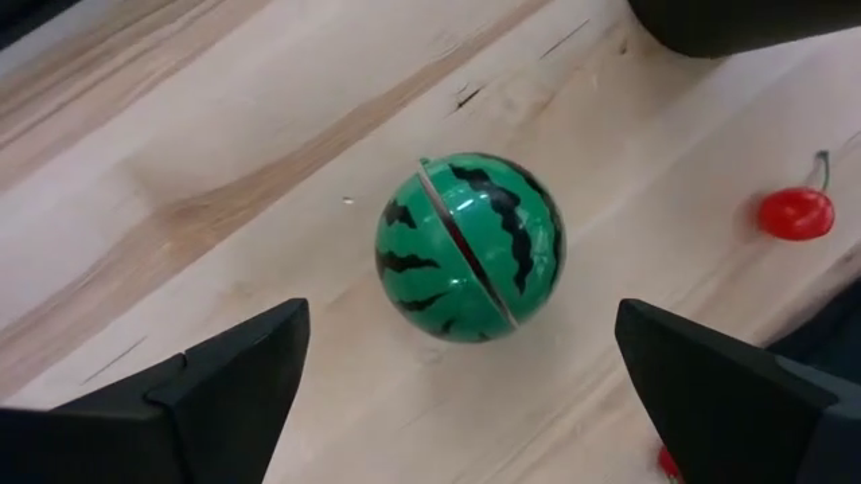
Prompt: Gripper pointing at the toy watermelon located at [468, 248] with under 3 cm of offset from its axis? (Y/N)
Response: Y

